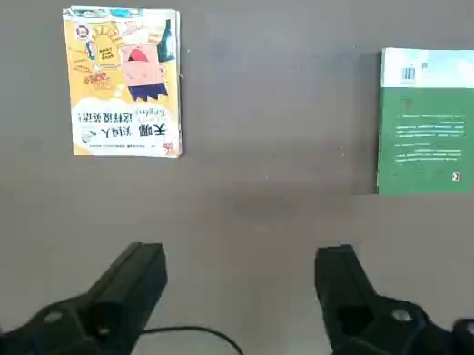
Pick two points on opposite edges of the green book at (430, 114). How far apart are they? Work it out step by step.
Actual size: about 23.6 cm
Opposite edges: (427, 192), (433, 50)
Size in pixels = sqrt((433 - 427)^2 + (192 - 50)^2) = 142 px
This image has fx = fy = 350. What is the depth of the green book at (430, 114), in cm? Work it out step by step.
Distance from the camera = focal length * actual size / size in pixels = 350 * 23.6 / 142 = 58.2 cm
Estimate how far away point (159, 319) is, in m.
0.647
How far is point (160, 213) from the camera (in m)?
0.617
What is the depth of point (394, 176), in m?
0.578
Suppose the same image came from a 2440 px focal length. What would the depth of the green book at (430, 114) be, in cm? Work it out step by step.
Distance from the camera = focal length * actual size / size in pixels = 2440 * 23.6 / 142 = 405.5 cm
